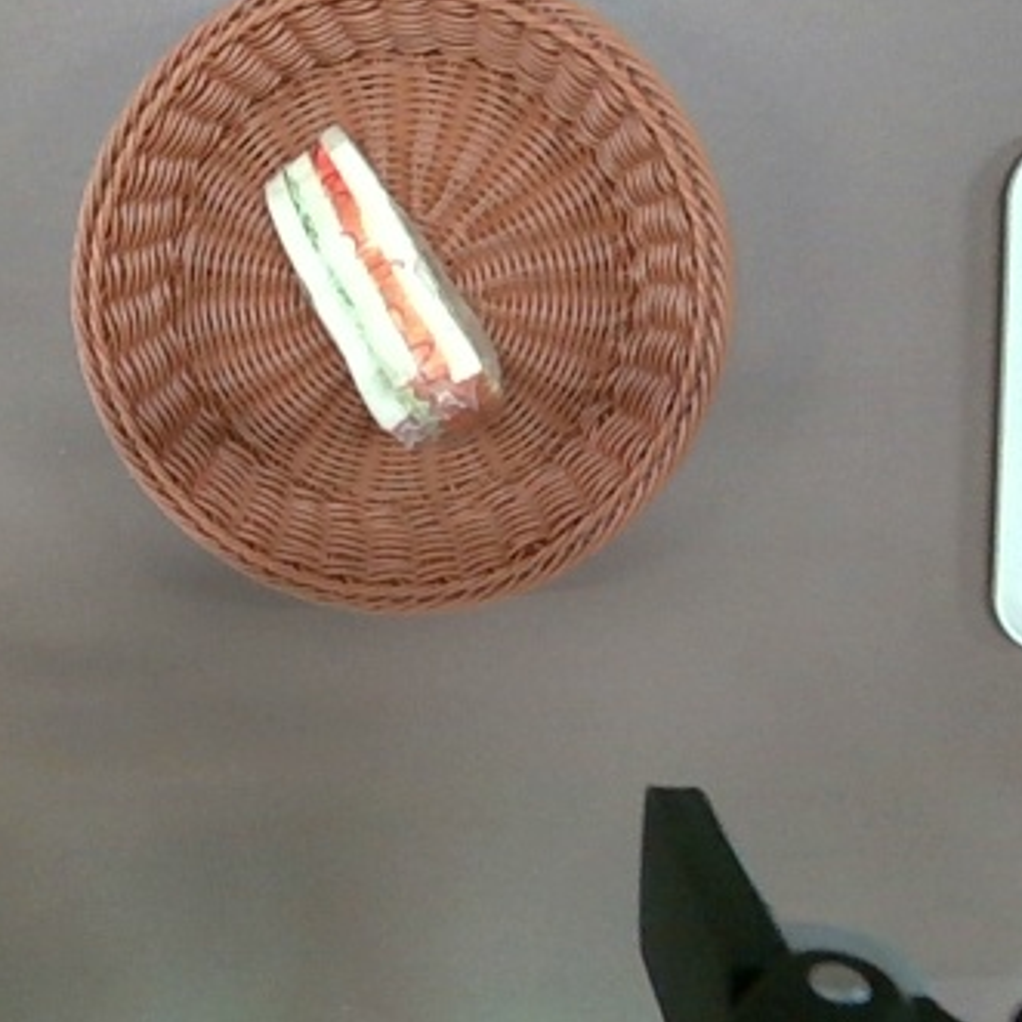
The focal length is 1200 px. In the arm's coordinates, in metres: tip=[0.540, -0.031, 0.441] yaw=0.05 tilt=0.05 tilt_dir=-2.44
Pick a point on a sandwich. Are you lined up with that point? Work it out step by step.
Sandwich: at (381, 282)
Spot straight below the gripper: (381, 400)
Gap right in the picture ≈ -0.001 m
Gap up in the picture ≈ 0.044 m
Picture right, in the arm's axes = (cos(yaw), sin(yaw)) = (cos(0.05), sin(0.05)) = (0.999, 0.050)
Picture up, in the arm's axes = (-sin(yaw), cos(yaw)) = (-0.050, 0.999)
Move = gap right × picture right + gap up × picture up = -0.001 × (0.999, 0.050) + 0.044 × (-0.050, 0.999) = (-0.003, 0.044) m
Target = tip + move = (0.540, -0.031) + (-0.003, 0.044) = (0.537, 0.013) m
Distance to move = √((-0.003)² + 0.044²) = 0.044 m
Lined up (within 0.02 m)? 0.044 ≥ 0.02, so no
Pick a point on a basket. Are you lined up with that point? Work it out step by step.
Basket: at (609, 220)
Spot straight below the gripper: (381, 400)
Gap right in the picture ≈ 0.104 m
Gap up in the picture ≈ 0.066 m
Picture right, in the arm's axes = (cos(yaw), sin(yaw)) = (cos(0.05), sin(0.05)) = (0.999, 0.050)
Picture up, in the arm's axes = (-sin(yaw), cos(yaw)) = (-0.050, 0.999)
Move = gap right × picture right + gap up × picture up = 0.104 × (0.999, 0.050) + 0.066 × (-0.050, 0.999) = (0.101, 0.071) m
Target = tip + move = (0.540, -0.031) + (0.101, 0.071) = (0.641, 0.040) m
Distance to move = √(0.101² + 0.071²) = 0.123 m
Lined up (within 0.02 m)? 0.123 ≥ 0.02, so no
